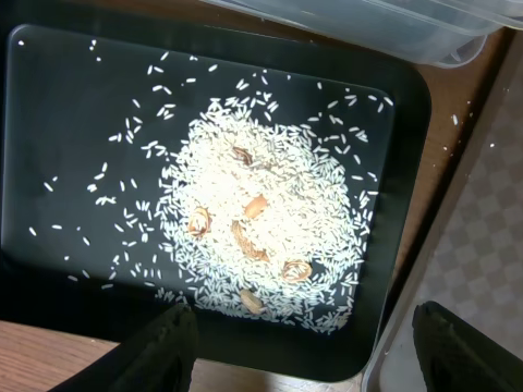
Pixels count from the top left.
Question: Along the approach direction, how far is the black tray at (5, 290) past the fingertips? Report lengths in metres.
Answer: 0.115 m.

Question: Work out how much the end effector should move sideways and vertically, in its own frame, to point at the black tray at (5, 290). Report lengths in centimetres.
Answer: Left: 20.1 cm; down: 9.0 cm.

